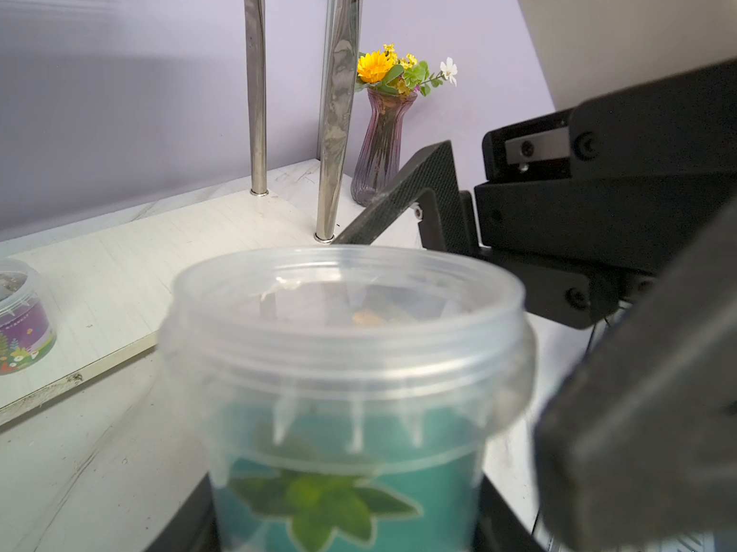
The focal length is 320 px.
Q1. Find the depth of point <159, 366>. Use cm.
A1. Close to 34.2 centimeters.

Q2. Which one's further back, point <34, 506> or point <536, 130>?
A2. point <34, 506>

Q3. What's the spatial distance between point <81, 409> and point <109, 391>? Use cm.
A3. It comes to 2.4 centimeters.

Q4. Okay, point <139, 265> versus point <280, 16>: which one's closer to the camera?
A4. Point <139, 265> is the nearer one.

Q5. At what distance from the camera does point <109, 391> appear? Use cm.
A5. 31.0 centimeters, roughly.

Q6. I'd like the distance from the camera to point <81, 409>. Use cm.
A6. About 29.3 centimeters from the camera.

